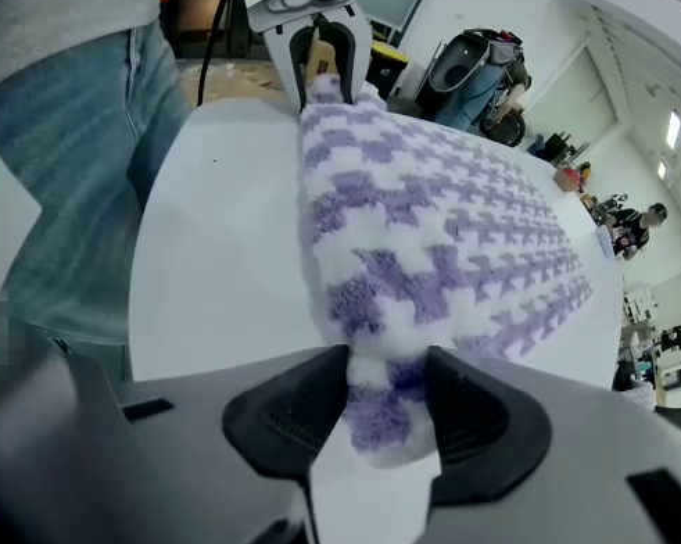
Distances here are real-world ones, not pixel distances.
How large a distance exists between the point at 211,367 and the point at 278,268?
78 mm

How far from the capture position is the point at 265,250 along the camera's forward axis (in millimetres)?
154

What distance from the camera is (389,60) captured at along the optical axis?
58.71 inches

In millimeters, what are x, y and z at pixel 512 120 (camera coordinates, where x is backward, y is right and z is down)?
(-1329, 1678, -1520)

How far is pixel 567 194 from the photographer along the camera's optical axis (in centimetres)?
44.0

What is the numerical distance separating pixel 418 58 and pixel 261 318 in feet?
10.109

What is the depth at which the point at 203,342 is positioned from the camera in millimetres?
122

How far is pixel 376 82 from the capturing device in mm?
1740

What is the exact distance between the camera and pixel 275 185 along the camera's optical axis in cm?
17.7

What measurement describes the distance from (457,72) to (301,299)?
1.841m

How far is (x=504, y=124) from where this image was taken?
55.44 inches

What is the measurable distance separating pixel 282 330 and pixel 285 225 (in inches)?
3.09

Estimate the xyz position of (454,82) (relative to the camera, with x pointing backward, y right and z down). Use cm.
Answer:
(-102.2, 77.7, -138.9)

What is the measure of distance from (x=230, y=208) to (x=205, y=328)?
0.296 feet

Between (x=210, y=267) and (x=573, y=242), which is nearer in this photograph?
(x=210, y=267)

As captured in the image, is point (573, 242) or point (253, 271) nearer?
point (253, 271)

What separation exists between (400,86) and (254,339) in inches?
122.74

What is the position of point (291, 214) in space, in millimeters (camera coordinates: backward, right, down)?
(-169, -41, -46)

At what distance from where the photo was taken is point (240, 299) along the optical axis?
0.137m

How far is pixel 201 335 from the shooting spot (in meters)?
0.123

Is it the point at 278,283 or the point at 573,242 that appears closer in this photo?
the point at 278,283
